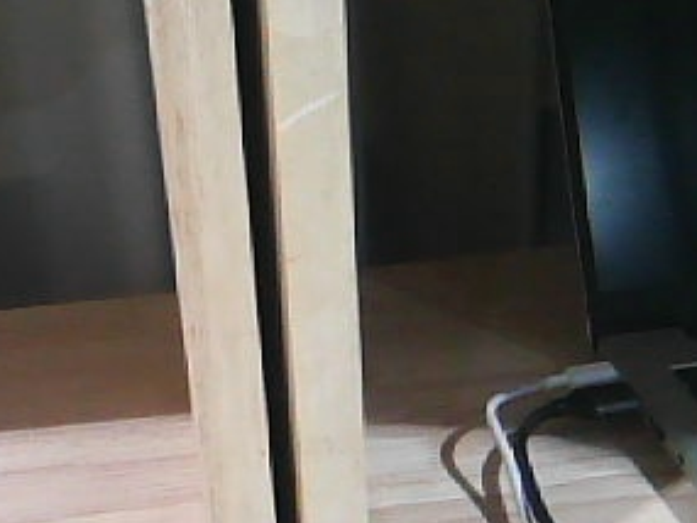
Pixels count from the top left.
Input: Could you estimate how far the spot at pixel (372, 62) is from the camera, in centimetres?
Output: 64.7cm
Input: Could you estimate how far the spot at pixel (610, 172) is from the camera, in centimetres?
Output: 50.6cm
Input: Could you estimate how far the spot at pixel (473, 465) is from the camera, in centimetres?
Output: 44.8cm
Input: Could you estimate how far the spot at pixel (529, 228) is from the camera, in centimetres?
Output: 69.5cm
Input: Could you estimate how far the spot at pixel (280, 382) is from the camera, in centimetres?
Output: 31.1cm
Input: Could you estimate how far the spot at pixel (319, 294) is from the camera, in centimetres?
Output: 29.1cm
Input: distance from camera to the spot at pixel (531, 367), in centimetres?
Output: 51.4cm
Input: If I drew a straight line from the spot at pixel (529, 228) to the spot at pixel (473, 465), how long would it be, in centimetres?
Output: 26.8cm
